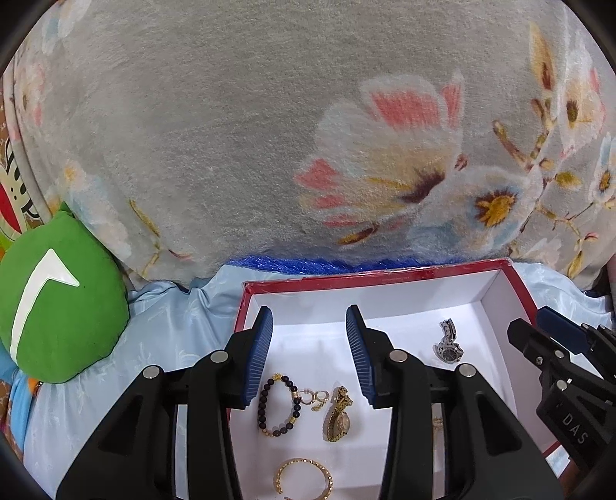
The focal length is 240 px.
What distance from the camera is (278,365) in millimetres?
260

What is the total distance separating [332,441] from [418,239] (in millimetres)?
273

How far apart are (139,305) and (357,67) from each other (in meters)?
0.479

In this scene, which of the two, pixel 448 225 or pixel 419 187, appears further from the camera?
pixel 448 225

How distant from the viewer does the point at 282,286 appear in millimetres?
250

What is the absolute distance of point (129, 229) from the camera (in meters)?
0.284

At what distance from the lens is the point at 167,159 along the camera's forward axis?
0.696 feet

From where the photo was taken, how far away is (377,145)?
7.95 inches

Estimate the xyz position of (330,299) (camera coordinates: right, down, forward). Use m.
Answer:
(0.026, 0.056, 0.262)

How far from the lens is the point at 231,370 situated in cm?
7.3

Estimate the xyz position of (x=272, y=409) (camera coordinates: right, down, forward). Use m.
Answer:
(-0.039, 0.176, 0.217)

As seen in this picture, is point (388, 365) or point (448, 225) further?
point (448, 225)

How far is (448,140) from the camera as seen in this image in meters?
0.187

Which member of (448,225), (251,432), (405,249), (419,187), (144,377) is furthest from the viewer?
(405,249)

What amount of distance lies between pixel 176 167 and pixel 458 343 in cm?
40.1

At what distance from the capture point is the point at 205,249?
0.315 meters

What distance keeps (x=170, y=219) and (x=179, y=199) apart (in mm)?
37

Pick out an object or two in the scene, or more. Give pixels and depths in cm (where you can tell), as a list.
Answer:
- red box (518, 287)
- dark beaded bracelet (279, 407)
- silver watch (447, 346): 23.8 cm
- green cushion (61, 304)
- grey flowered blanket (231, 115): 18.4 cm
- gold watch (338, 415): 20.3 cm
